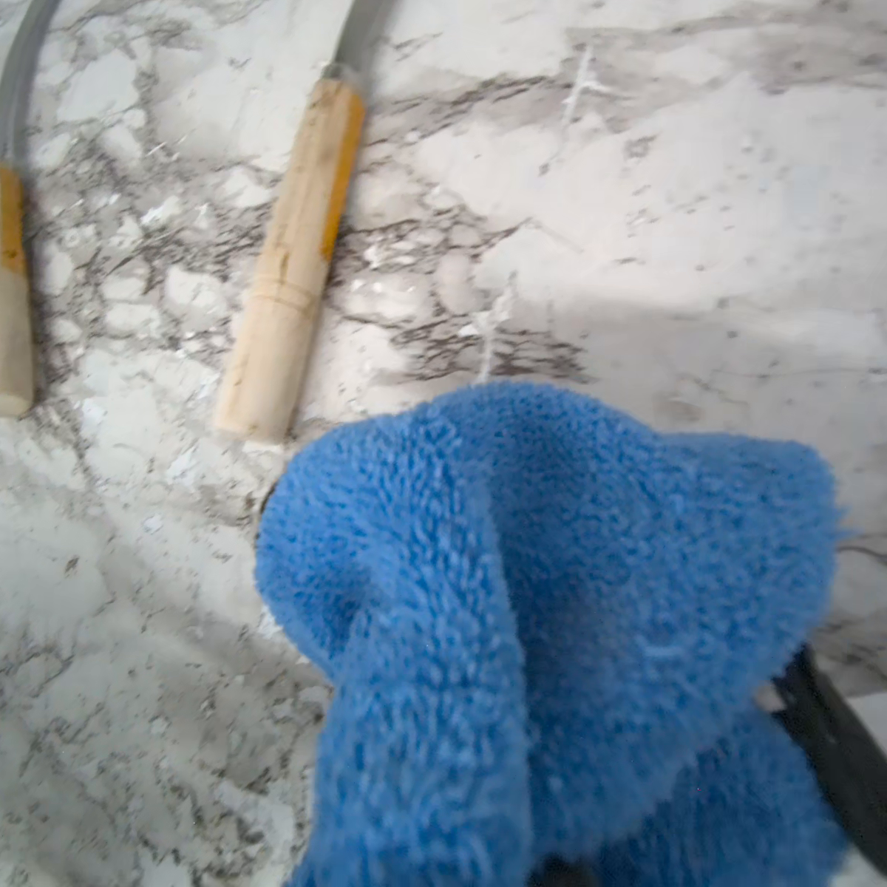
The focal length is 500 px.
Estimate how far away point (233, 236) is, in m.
0.209
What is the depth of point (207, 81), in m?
0.233
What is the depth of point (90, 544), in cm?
20.0
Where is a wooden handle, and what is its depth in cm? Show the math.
Pixel: (264, 377)
Opposite edges: (246, 438), (350, 85)
Apparent size = √((350 - 246)² + (438 - 85)²) = 368 px
Real size ≈ 12.8 cm
Depth = focal length · real size / apparent size = 500 · 12.8 / 368 = 17.4 cm
